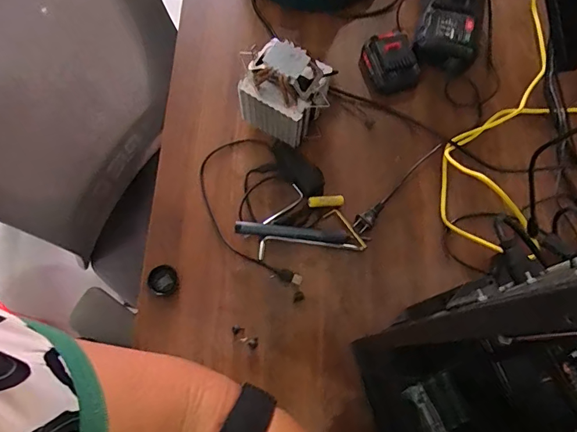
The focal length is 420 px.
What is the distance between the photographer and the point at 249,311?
0.55m

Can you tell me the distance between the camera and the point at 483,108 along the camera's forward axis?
0.66 meters

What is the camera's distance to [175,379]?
234 millimetres

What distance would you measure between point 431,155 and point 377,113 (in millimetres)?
108

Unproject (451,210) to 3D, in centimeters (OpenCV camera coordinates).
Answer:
(23.3, -0.8, 60.0)

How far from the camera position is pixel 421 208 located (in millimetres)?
605

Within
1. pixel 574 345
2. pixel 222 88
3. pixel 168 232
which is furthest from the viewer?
pixel 222 88

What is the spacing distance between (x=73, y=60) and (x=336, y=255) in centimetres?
50.5

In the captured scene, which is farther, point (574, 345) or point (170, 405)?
point (574, 345)

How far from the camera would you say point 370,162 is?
0.64 metres

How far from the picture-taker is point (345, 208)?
2.051ft

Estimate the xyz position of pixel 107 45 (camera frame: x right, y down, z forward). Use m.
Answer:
(-0.291, -0.276, 0.673)

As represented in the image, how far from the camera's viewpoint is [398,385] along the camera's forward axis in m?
0.42

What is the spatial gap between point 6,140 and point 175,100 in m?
0.26

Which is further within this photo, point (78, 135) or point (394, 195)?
point (78, 135)

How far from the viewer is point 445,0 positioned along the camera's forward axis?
2.141ft

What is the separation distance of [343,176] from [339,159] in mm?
27

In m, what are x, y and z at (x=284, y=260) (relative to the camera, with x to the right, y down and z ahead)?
(-0.005, 0.061, 0.575)

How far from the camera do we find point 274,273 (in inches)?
22.56

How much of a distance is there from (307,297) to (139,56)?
1.639ft

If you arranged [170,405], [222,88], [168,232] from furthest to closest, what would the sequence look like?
[222,88] → [168,232] → [170,405]

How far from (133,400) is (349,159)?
49.8 cm
